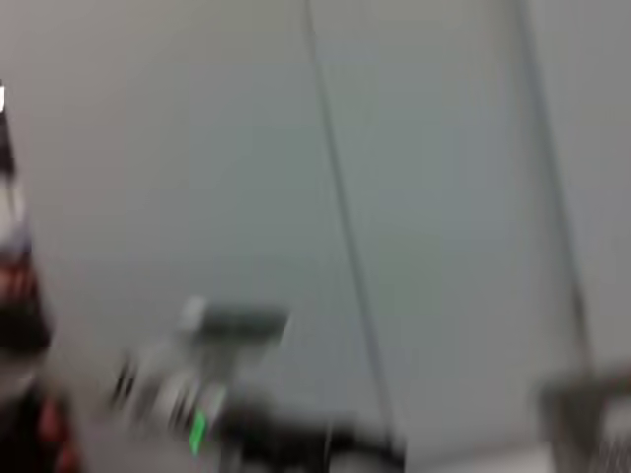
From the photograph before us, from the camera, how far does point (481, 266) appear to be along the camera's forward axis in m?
0.817

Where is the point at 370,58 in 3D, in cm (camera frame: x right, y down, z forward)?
(6.5, -23.8, 79.0)

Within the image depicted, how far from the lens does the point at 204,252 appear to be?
2.606 feet

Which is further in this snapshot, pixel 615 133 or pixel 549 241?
pixel 549 241

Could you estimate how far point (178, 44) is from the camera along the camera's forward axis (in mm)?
773

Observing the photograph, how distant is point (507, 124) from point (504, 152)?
36mm

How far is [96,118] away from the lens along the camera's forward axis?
2.531 ft

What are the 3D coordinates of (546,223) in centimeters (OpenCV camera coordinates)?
(30.5, -2.1, 81.2)

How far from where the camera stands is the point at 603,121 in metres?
0.699

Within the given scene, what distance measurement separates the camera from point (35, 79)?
762 mm

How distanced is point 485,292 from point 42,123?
2.038ft

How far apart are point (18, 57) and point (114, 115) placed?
136 mm

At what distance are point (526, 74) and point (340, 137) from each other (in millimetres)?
257

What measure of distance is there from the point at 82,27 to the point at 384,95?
1.292 feet

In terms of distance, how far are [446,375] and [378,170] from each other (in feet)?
0.980

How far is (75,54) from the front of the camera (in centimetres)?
76.3

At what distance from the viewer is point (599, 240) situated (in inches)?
28.87

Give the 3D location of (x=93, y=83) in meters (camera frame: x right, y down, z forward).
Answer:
(-0.290, -0.198, 0.767)

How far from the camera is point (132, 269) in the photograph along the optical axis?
2.576ft

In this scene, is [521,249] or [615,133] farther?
[521,249]
